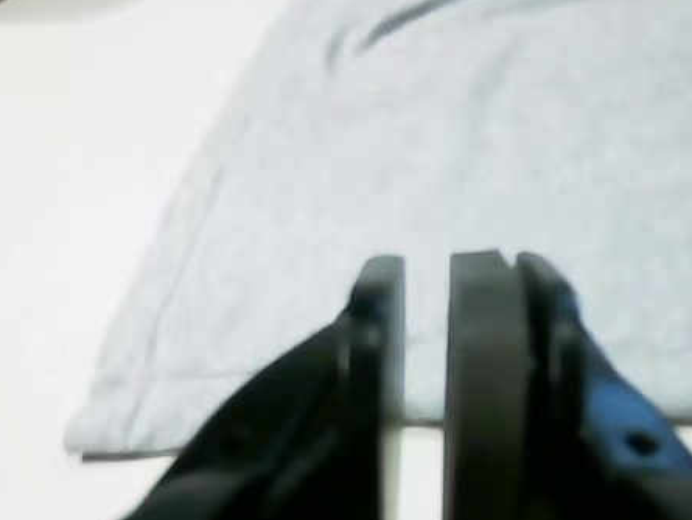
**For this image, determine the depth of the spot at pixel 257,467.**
82 mm

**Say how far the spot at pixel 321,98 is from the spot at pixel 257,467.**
294 mm

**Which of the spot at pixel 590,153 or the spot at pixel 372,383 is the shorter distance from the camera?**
The spot at pixel 372,383

